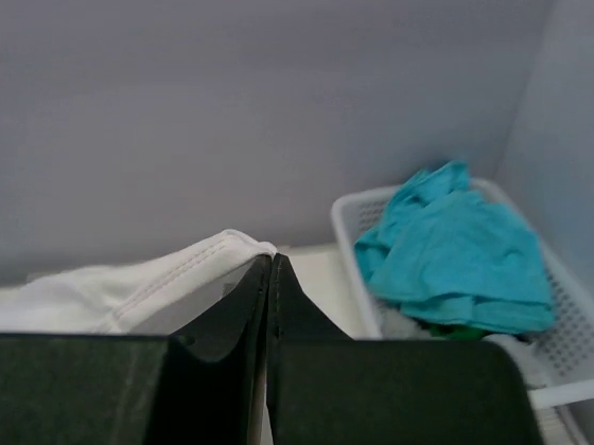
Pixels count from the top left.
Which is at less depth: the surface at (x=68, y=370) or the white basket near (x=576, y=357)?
The surface at (x=68, y=370).
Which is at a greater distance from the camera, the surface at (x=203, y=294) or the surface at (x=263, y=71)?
The surface at (x=263, y=71).
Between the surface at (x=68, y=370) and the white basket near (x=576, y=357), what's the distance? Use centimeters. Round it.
Approximately 59 cm.
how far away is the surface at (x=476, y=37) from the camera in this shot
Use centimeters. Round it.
Approximately 52 cm.
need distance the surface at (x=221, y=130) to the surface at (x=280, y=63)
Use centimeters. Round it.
Approximately 12 cm.
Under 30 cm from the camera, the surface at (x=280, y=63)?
No.
